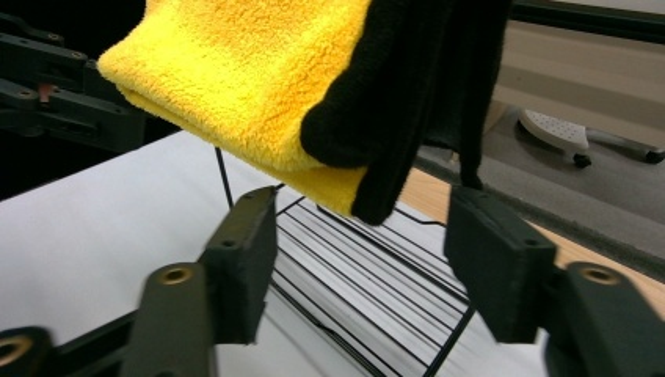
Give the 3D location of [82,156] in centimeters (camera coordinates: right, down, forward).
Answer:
(-104.6, -13.3, 141.8)

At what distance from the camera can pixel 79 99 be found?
0.537 ft

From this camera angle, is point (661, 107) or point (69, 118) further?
point (661, 107)

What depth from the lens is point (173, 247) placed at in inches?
14.03

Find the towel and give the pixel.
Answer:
[243,87]

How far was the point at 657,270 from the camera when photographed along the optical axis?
1070 mm

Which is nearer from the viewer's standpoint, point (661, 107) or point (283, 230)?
point (283, 230)

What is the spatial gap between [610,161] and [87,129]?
1.931 meters

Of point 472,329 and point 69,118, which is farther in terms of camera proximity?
point 472,329

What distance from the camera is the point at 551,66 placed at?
1129 mm

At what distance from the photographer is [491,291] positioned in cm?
7.9

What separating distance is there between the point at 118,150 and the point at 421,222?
30.0cm

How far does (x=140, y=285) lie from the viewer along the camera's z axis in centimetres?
32.0

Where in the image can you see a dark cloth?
[414,95]

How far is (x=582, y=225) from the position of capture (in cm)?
122.4

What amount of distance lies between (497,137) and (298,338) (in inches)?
66.66

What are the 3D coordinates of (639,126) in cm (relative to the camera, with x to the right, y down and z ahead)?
(94.9, -19.0, 104.5)

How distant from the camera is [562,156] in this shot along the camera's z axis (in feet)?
5.098

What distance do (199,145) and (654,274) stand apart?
1367 millimetres
